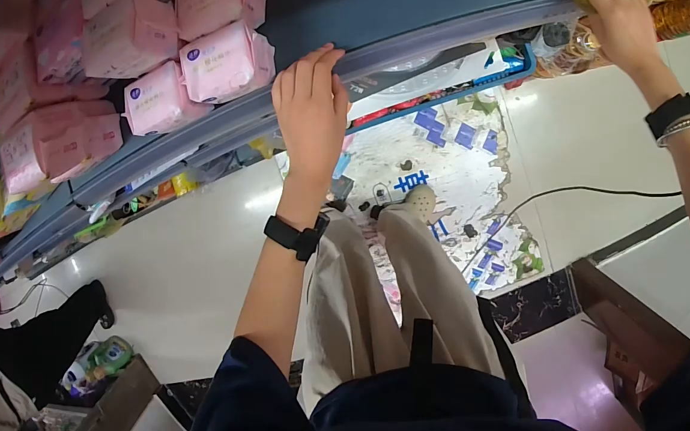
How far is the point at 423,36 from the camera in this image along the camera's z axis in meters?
0.38

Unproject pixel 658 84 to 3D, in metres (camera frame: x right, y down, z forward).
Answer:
(0.300, -0.126, 0.248)

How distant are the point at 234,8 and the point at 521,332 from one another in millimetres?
1495

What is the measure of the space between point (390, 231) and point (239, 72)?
32.04 inches

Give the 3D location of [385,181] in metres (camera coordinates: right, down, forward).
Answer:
(0.139, -0.114, 1.250)

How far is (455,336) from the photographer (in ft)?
1.87

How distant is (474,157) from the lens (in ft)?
3.92

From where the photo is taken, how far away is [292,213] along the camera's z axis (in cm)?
38.9

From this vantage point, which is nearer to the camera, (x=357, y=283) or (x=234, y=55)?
(x=234, y=55)

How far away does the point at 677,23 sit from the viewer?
0.70m

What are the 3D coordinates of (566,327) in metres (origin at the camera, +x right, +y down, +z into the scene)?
(0.885, 0.505, 1.303)

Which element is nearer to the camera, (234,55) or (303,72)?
(234,55)

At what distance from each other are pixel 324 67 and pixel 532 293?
1283 millimetres

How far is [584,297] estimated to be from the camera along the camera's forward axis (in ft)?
4.00

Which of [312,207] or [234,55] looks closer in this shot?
[234,55]

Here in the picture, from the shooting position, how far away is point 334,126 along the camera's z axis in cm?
36.7

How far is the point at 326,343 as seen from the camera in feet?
2.02

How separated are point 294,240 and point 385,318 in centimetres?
37.6

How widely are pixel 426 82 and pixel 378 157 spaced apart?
564mm

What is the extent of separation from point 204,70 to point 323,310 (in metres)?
0.52

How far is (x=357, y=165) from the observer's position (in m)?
1.25
